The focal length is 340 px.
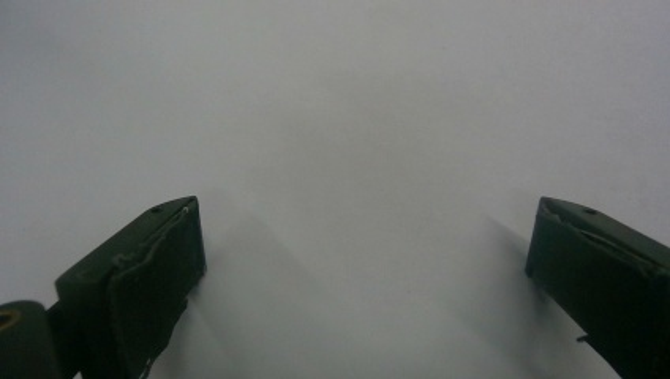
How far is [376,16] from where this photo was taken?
0.152m

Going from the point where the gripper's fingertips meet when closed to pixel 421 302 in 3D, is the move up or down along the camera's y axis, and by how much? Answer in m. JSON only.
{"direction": "down", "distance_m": 0.029}

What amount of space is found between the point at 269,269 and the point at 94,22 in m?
0.141

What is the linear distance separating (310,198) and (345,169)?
0.016 m

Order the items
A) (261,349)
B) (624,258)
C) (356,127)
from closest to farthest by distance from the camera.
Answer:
(624,258), (261,349), (356,127)

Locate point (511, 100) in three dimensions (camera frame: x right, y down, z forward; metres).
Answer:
(0.071, -0.036, 0.137)

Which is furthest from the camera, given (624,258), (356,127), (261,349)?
(356,127)

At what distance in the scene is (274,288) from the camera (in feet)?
0.352

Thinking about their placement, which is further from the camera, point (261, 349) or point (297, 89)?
point (297, 89)

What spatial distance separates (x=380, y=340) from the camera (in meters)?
0.102

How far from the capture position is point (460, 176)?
122 millimetres

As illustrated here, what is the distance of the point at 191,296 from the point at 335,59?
106 millimetres

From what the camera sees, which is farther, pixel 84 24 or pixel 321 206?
pixel 84 24

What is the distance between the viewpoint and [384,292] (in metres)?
0.107

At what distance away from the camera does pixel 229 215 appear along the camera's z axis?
11.7cm

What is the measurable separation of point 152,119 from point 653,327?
0.155 m

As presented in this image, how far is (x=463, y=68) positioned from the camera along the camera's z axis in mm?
143

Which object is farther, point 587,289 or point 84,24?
point 84,24

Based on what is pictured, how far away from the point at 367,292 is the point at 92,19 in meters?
0.169

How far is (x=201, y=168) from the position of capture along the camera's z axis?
0.408 ft

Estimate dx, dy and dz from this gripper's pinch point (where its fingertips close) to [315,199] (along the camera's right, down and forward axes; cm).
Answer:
(-1.5, -0.3, 0.7)

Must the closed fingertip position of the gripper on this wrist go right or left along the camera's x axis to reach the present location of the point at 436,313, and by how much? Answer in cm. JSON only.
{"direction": "right", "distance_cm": 2.3}

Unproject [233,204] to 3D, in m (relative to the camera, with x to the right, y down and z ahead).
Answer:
(-0.035, 0.005, 0.119)

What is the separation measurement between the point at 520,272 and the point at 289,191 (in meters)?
0.081

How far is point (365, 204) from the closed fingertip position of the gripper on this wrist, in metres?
0.007

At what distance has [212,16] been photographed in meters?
0.152

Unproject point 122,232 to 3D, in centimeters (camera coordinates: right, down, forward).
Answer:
(-4.3, 0.9, 7.0)
